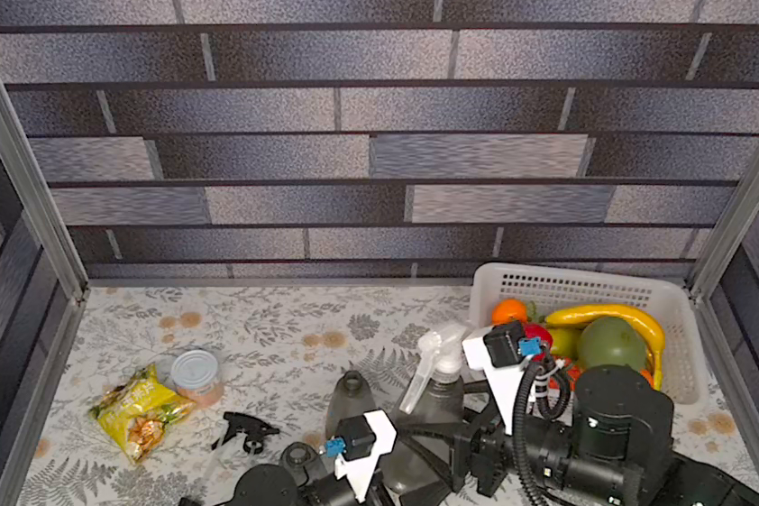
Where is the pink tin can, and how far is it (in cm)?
(194, 373), 102.9 cm
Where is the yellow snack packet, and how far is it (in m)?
(137, 412), 1.006 m
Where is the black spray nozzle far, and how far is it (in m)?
(236, 423), 1.026 m
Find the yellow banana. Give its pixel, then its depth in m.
(653, 336), 1.046 m
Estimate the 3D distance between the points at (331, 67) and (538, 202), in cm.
43.5
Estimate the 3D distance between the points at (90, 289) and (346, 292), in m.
0.487
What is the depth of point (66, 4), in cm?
87.9
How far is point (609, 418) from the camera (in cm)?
48.1
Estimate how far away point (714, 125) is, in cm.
103.0
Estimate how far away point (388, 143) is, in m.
1.059
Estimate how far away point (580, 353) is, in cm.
102.2
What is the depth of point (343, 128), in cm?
103.9
